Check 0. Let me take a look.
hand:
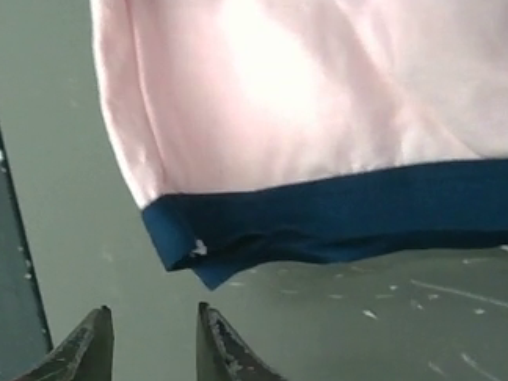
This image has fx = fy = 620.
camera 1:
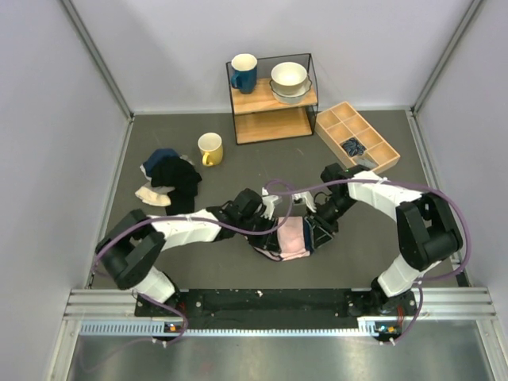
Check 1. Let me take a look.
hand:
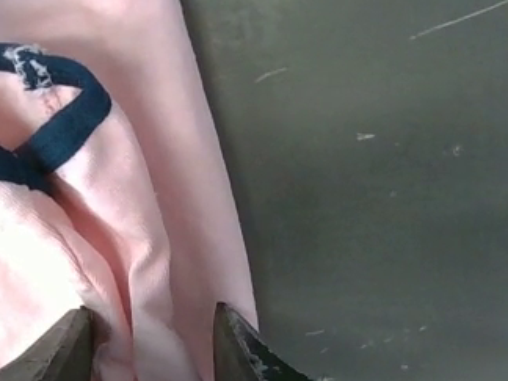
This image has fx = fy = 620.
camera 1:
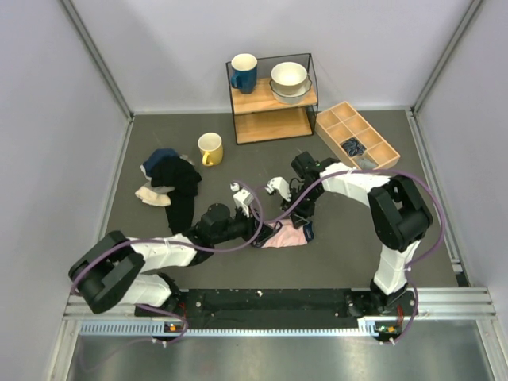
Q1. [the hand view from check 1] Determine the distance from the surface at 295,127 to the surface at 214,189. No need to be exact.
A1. 2 centimeters.

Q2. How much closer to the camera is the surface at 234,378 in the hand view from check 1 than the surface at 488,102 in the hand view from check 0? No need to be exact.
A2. 3 centimeters.

